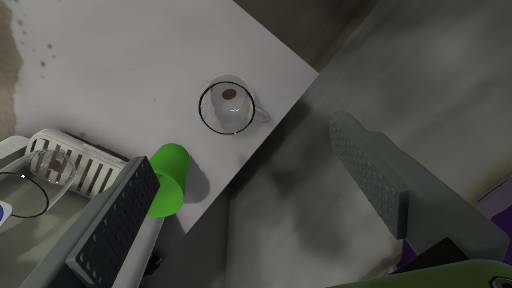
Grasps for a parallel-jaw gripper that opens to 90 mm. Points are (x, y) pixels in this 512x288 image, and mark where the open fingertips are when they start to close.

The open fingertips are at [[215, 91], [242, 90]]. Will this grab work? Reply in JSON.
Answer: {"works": false, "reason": "too_narrow"}

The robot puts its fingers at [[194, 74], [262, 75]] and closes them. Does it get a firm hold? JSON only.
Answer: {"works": false, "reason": "slips"}

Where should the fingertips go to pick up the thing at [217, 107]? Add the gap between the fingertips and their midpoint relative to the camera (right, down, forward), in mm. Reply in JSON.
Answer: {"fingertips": [[199, 88], [257, 98]], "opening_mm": 90, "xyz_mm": [-41, -77, 387]}

